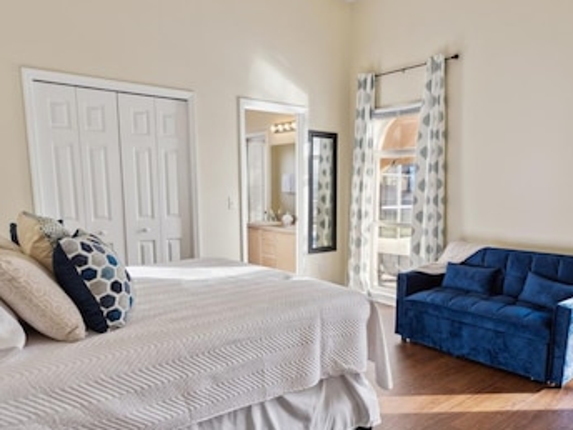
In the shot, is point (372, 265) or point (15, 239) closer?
point (15, 239)

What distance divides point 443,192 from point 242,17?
8.32 ft

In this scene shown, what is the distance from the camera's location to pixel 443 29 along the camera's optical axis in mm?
4578

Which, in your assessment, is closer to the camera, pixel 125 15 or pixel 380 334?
pixel 380 334

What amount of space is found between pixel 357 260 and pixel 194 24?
9.48 feet

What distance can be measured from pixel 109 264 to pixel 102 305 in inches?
7.1

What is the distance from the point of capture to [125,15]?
4.11 metres

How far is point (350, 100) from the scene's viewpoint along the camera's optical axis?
5656 millimetres

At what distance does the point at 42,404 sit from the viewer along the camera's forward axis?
1488 mm

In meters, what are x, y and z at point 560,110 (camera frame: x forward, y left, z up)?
(3.71, -2.16, 0.80)

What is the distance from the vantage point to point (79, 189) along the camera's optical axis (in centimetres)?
398

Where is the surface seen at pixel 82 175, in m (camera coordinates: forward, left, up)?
(3.99, 1.61, 0.29)

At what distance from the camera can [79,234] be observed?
80.4 inches

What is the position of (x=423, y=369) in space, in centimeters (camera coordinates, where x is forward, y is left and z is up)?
(330, -100, -112)

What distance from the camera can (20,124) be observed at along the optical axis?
12.1 feet

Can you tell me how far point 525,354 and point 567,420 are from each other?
58 centimetres

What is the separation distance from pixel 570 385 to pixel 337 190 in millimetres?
3279

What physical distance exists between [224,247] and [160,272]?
176 centimetres

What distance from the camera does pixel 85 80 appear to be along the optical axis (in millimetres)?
3919

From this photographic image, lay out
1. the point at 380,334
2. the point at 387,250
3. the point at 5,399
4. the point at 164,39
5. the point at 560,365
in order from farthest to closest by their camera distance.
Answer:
1. the point at 387,250
2. the point at 164,39
3. the point at 560,365
4. the point at 380,334
5. the point at 5,399

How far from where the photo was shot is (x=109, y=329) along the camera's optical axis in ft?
6.09

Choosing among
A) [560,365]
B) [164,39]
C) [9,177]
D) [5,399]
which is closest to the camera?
[5,399]

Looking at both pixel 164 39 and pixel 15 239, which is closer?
pixel 15 239
